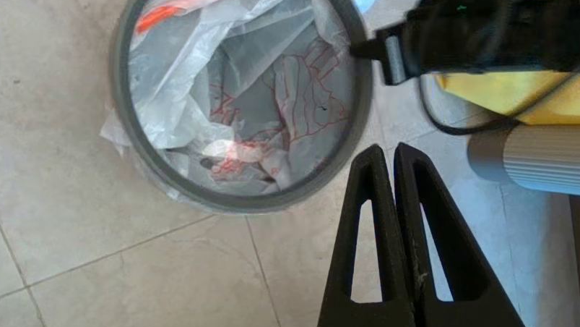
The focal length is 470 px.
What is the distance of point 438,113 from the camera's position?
3.127 ft

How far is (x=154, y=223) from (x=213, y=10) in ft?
1.229

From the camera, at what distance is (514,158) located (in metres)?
0.859

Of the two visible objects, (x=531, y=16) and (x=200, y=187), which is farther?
(x=200, y=187)

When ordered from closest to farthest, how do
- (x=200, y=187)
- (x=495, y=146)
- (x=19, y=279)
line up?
1. (x=200, y=187)
2. (x=19, y=279)
3. (x=495, y=146)

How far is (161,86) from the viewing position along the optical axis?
441mm

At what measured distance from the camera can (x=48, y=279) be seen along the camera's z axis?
0.662 meters

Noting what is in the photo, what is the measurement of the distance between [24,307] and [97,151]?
22.1cm

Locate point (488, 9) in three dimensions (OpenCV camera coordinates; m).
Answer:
(0.155, -0.121, 0.354)

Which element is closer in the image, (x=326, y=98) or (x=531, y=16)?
(x=531, y=16)

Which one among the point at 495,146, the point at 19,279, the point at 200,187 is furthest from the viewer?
the point at 495,146

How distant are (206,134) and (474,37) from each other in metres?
0.297

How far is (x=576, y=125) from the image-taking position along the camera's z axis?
2.521ft

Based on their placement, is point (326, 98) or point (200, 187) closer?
point (200, 187)

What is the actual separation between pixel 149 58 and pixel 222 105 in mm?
149

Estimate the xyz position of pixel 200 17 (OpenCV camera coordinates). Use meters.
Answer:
(-0.079, -0.131, 0.440)

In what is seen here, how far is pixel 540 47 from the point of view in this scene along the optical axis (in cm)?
32.5

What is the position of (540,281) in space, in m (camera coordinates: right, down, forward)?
(0.628, 0.296, 1.098)

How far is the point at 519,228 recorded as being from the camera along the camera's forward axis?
1.062 metres

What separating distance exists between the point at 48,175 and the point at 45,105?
90 millimetres

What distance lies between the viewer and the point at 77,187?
2.203 feet

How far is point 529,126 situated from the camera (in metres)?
0.853

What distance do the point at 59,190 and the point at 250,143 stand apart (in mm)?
276
